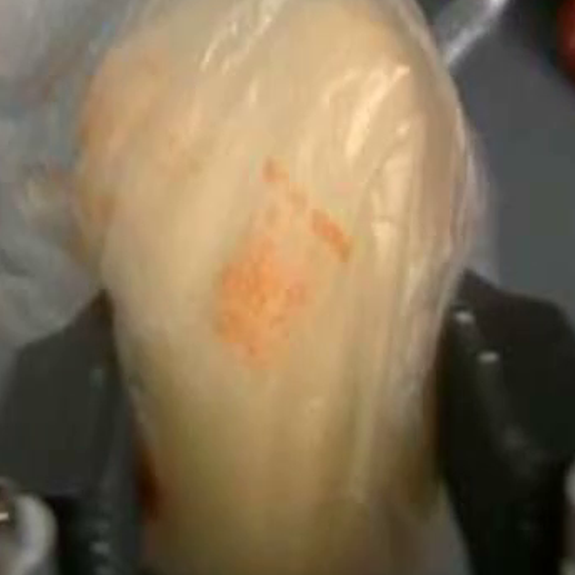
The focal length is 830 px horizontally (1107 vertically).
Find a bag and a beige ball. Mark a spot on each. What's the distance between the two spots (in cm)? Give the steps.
Bag: at (201, 121), depth: about 10.4 cm
Beige ball: at (273, 171), depth: about 10.0 cm
Difference across the image: about 1.0 cm
Depth difference = 10.4 - 10.0 = 0.4 cm
Straight-line distance = sqrt(difference across the image^2 + depth difference^2) = sqrt(1.0^2 + 0.4^2) = 1.1 cm
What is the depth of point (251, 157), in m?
0.10
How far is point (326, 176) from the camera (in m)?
0.10
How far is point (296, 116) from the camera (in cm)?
10.2
